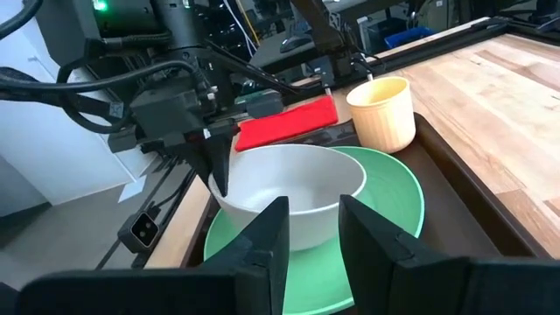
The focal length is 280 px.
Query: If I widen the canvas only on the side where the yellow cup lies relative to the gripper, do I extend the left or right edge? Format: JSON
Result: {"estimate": "right"}
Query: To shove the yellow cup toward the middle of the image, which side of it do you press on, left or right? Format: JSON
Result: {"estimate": "right"}
